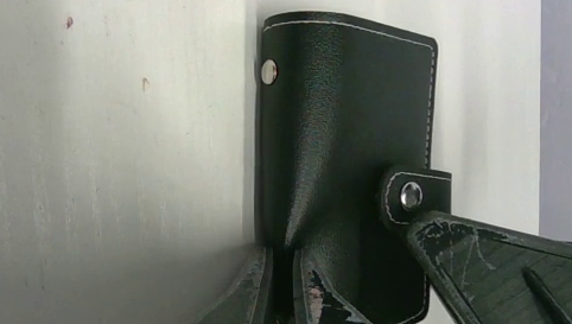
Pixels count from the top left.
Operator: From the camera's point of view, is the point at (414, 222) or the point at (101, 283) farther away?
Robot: The point at (414, 222).
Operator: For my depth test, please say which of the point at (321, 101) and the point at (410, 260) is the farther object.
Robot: The point at (410, 260).
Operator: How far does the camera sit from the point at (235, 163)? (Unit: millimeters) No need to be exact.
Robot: 144 millimeters.
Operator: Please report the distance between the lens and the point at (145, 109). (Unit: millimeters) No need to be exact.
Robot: 119 millimeters.
